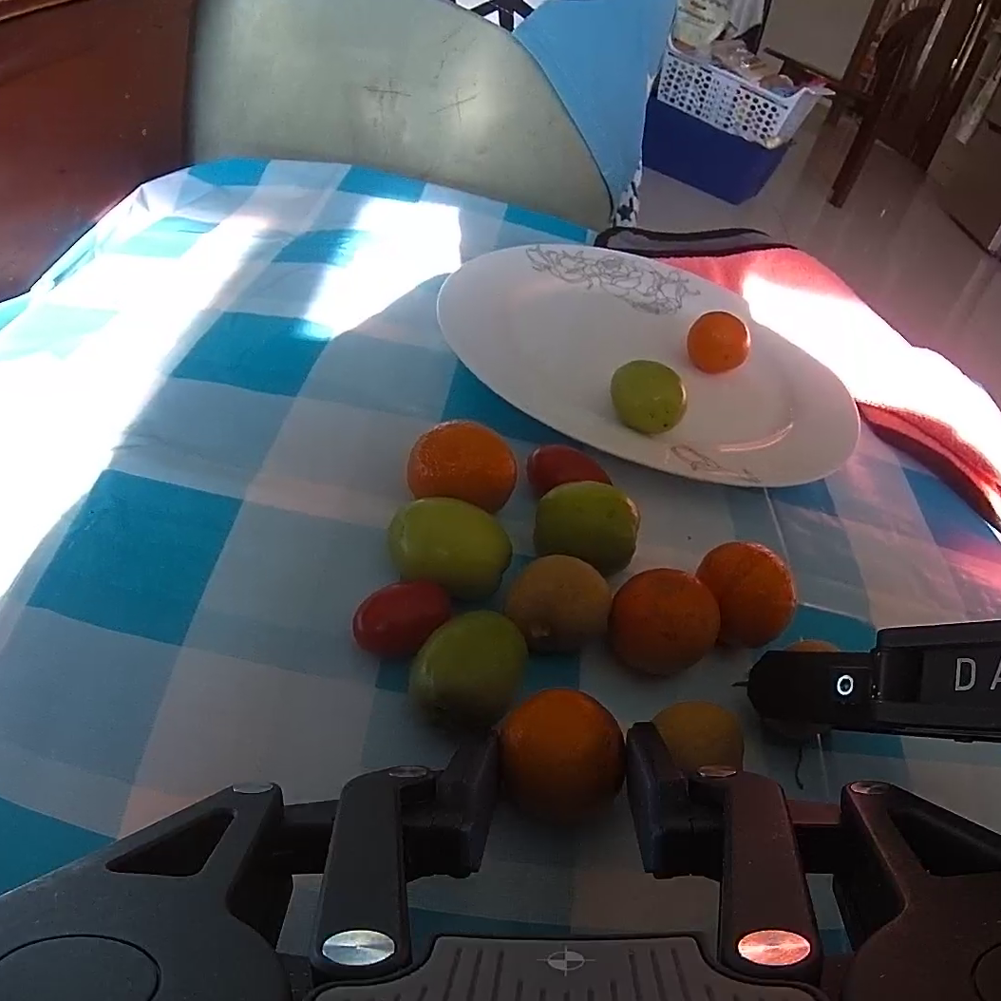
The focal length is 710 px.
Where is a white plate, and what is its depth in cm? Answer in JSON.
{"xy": [543, 324], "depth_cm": 31.9}
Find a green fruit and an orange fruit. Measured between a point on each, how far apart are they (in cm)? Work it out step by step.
Green fruit: pixel (448, 542), depth ~ 19.3 cm
Orange fruit: pixel (463, 461), depth ~ 21.1 cm
Offset in the image plane ~ 2.6 cm
Depth offset = 21.1 - 19.3 = 1.8 cm
Total distance = sqrt(offset in the image plane**2 + depth offset**2) = sqrt(2.6**2 + 1.8**2) = 3.2 cm
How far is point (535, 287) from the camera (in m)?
0.34
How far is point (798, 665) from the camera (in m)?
0.17
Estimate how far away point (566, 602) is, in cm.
19.1
